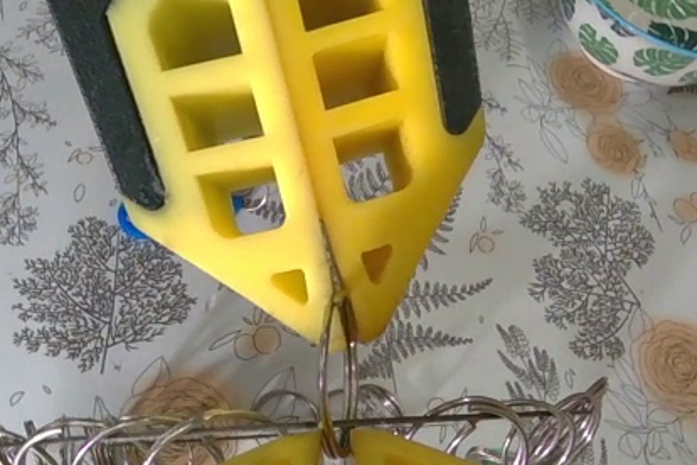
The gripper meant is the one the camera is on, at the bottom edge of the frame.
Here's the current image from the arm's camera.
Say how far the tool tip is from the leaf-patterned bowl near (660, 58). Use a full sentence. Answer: The distance separating the leaf-patterned bowl near (660, 58) from the fingertips is 25.9 centimetres.
